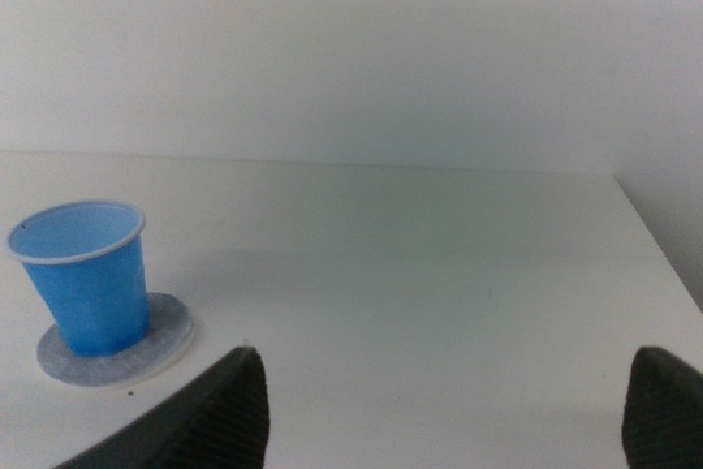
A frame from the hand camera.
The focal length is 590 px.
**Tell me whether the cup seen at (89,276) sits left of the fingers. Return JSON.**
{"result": true}

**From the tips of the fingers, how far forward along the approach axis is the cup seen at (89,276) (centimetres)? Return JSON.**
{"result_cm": 19.5}

